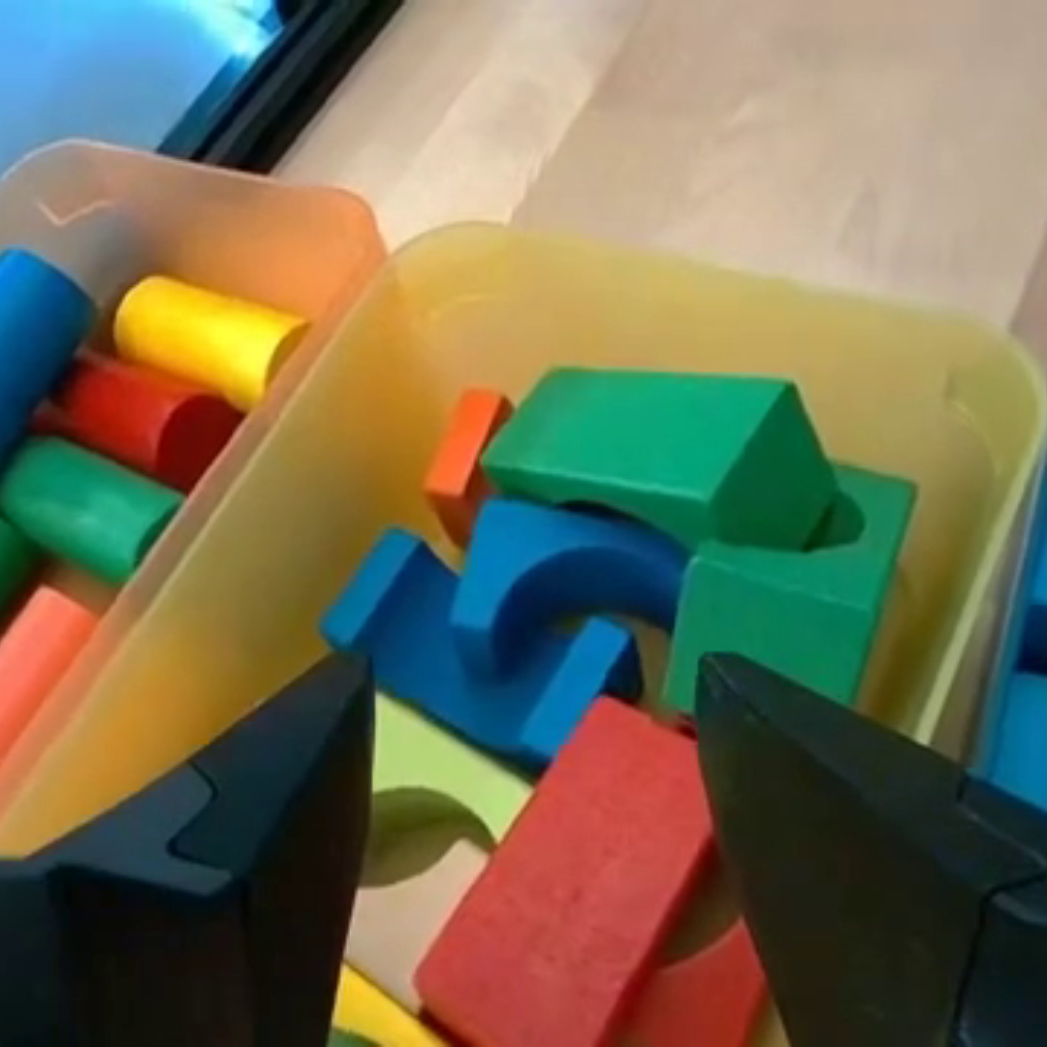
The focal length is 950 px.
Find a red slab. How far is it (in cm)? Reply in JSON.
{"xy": [539, 961], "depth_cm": 14.9}
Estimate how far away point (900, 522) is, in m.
0.162
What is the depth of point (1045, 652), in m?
0.159
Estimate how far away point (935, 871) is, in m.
0.062
